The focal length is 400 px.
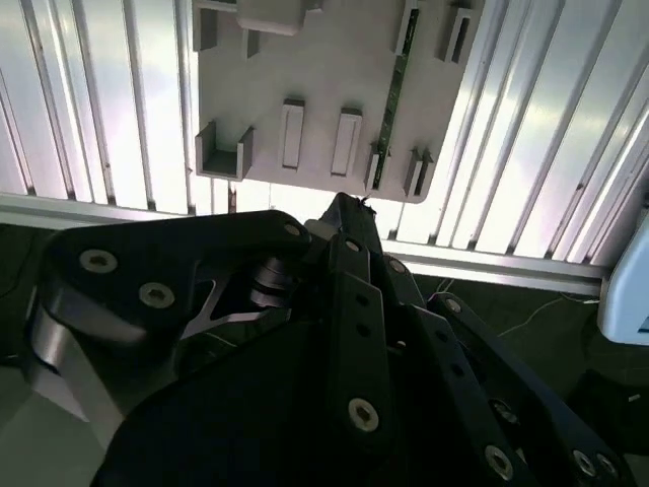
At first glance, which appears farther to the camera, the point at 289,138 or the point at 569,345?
the point at 569,345

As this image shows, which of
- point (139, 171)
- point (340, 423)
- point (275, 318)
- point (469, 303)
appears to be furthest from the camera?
point (469, 303)

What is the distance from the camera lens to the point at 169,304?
7.2 cm

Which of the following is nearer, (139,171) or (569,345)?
(139,171)

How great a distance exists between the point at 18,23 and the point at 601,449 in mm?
432

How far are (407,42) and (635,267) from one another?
28.4cm

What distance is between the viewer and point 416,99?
32.2cm

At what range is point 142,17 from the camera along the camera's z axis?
1.004ft

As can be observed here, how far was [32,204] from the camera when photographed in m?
0.397

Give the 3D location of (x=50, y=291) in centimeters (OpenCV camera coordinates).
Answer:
(-4.6, 0.9, 6.8)

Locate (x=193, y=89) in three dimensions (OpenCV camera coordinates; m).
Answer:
(-0.109, -0.127, 0.334)

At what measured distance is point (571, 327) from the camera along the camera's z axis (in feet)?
4.998

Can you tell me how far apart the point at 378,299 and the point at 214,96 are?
0.285 m

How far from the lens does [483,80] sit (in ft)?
1.049

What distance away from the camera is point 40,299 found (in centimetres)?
7.1

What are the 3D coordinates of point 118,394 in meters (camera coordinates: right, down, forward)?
(-0.034, 0.025, 0.065)

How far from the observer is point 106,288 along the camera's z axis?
0.068 m

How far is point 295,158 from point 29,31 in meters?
0.233

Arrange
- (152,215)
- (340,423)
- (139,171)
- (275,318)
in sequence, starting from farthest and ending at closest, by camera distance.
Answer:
(152,215) > (139,171) > (275,318) > (340,423)

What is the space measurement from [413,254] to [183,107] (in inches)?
10.15

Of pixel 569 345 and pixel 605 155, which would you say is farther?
pixel 569 345

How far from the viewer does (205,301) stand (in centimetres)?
9.7

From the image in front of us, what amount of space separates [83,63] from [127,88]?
0.038 metres
